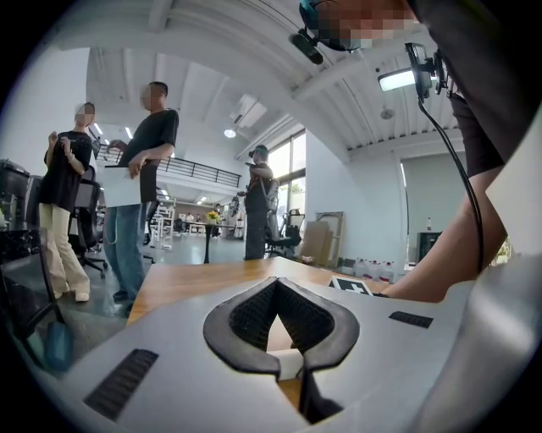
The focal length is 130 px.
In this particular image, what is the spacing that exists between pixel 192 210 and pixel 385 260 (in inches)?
329.55

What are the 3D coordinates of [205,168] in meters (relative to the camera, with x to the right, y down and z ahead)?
(-3.286, -2.280, 5.534)

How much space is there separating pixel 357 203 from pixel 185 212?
782.7cm

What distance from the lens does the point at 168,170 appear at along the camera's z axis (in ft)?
15.325

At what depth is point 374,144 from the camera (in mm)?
2204

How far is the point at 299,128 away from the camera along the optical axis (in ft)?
13.760

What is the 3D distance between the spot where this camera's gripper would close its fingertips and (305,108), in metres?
2.220

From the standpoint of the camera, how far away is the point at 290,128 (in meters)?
4.078

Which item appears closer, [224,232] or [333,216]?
[333,216]

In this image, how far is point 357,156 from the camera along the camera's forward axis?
2.551 m

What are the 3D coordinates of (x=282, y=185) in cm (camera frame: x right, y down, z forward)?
(32.4, -113.2, 468.2)

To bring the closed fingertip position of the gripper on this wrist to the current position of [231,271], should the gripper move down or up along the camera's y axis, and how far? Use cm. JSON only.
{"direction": "down", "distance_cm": 28.6}

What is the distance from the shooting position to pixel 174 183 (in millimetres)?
4778

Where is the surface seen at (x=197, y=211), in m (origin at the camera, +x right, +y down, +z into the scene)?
(-4.405, -0.287, 6.796)

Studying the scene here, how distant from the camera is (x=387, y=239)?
2012 millimetres

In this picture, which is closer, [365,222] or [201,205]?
[365,222]

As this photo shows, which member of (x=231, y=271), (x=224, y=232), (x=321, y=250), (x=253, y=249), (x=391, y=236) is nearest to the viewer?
(x=231, y=271)

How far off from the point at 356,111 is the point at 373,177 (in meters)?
1.425

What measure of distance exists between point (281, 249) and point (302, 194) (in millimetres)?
2045

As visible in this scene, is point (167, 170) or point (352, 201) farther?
point (167, 170)

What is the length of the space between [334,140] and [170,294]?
2977 mm

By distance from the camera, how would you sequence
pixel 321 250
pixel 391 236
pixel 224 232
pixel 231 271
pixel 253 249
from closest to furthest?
pixel 231 271 → pixel 253 249 → pixel 391 236 → pixel 321 250 → pixel 224 232

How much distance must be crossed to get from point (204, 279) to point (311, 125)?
7.724ft

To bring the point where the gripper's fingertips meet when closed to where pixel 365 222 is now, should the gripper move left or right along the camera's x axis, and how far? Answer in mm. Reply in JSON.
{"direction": "right", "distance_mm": 1936}

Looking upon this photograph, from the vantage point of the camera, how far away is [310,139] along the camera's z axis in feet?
11.860

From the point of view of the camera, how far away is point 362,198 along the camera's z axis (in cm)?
246.2

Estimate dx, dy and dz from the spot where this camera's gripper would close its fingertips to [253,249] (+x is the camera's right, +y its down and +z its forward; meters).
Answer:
(-0.237, 0.335, 1.311)
